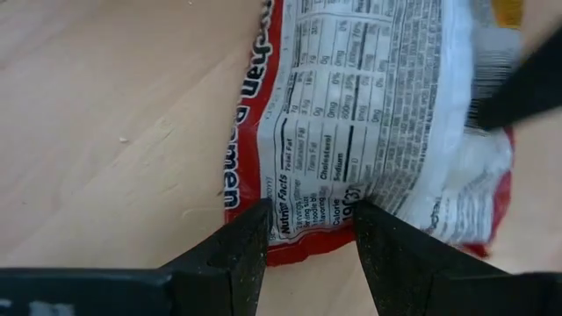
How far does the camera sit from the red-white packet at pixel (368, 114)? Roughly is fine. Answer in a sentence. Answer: Looking through the camera, the red-white packet at pixel (368, 114) is about 10 centimetres away.
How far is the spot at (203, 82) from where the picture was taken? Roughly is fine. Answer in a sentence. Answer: The spot at (203, 82) is at a depth of 11 centimetres.
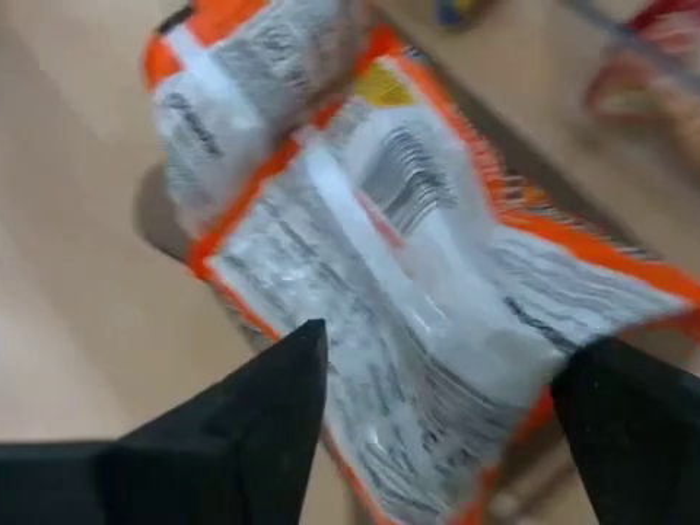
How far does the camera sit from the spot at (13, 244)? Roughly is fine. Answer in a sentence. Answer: Looking through the camera, the spot at (13, 244) is about 35 centimetres away.
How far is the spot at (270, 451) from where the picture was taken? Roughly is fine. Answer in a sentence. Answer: The spot at (270, 451) is at a depth of 7 centimetres.
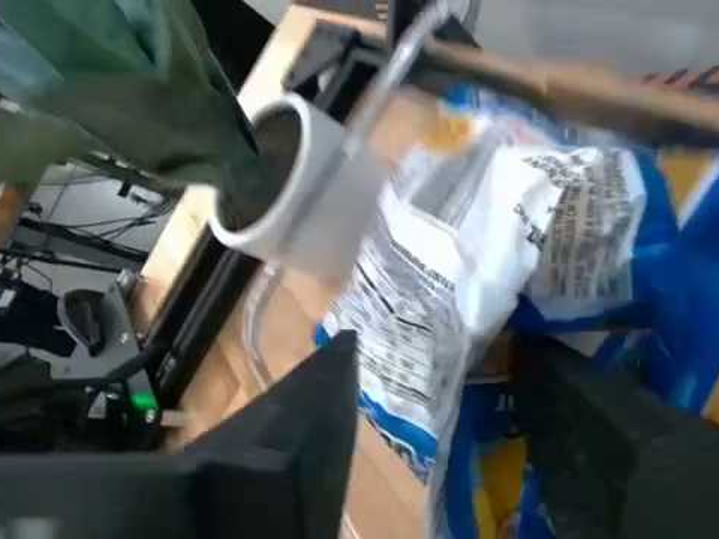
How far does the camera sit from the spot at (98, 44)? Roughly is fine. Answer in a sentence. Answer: Looking through the camera, the spot at (98, 44) is about 20 centimetres away.
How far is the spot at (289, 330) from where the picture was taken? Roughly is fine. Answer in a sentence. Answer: The spot at (289, 330) is at a depth of 34 centimetres.
